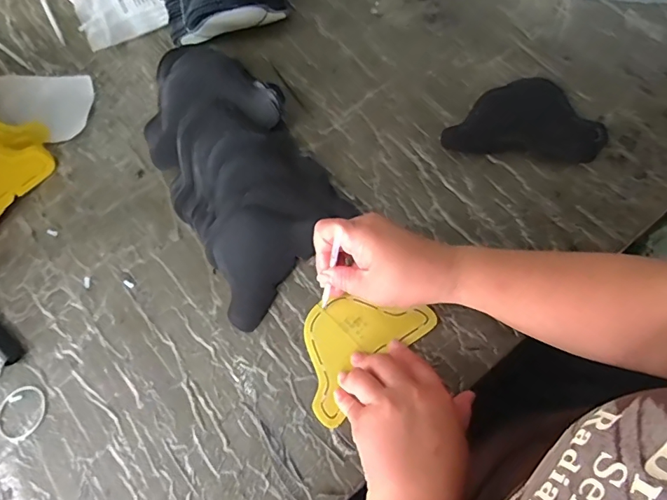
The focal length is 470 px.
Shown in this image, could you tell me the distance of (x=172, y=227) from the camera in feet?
1.640

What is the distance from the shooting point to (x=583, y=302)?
0.353 meters

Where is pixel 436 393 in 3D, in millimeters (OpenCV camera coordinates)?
(81, 113, 368)

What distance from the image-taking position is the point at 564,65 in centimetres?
53.6

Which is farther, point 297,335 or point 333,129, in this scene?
point 333,129

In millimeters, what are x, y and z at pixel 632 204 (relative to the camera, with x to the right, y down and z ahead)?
(297, -45, 467)

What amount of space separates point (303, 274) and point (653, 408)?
30.1 centimetres

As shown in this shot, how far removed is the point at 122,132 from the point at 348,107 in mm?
264

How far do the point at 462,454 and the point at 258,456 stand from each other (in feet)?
0.575

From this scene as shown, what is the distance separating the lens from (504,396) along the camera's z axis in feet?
1.582

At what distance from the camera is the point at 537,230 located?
468 mm

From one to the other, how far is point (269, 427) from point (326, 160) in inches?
10.92

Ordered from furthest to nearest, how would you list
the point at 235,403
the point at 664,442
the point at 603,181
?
1. the point at 603,181
2. the point at 235,403
3. the point at 664,442

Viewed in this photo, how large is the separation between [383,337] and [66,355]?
0.306 m

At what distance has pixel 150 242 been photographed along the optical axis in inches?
19.59

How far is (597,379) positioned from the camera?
0.434 m

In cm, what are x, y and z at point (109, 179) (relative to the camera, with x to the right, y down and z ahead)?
(-24.9, -7.8, 52.8)

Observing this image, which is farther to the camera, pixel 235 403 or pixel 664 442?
pixel 235 403

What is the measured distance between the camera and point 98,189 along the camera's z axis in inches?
20.63

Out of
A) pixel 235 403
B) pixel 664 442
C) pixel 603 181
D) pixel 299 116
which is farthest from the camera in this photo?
pixel 299 116

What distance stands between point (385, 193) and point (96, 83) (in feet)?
1.238

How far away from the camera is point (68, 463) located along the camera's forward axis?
42.3 cm
